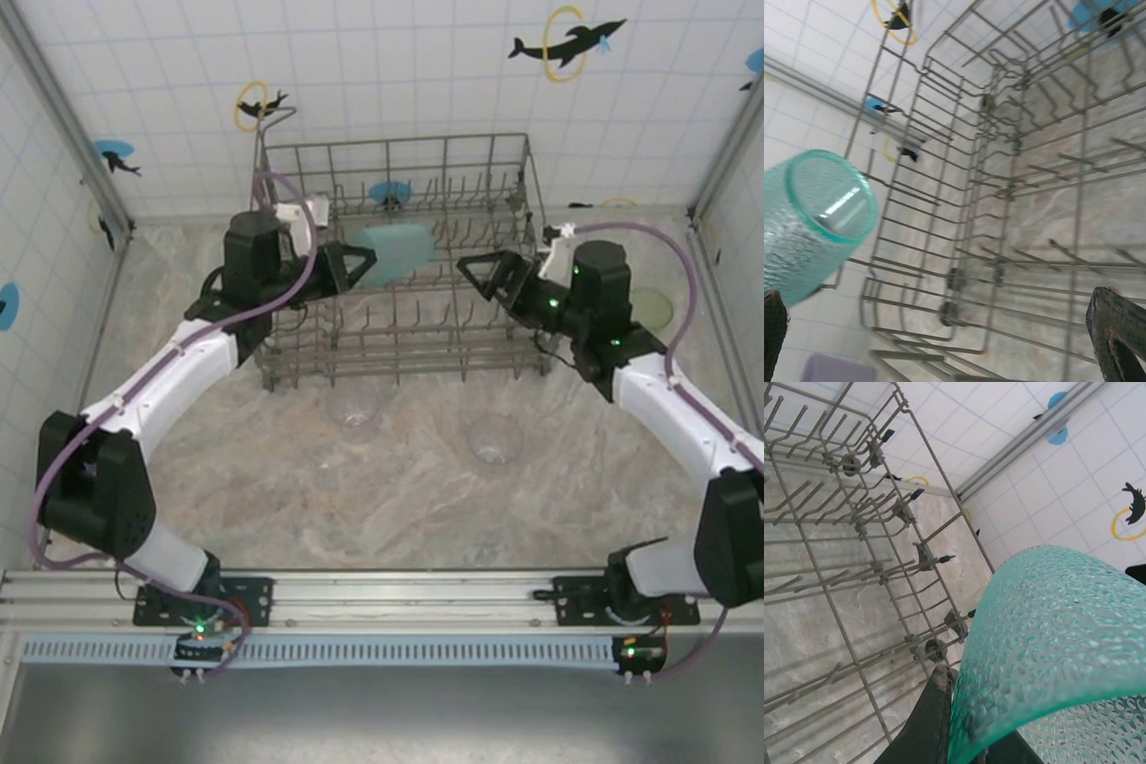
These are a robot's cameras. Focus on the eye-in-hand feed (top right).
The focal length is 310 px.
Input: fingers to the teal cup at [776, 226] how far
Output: 83 millimeters
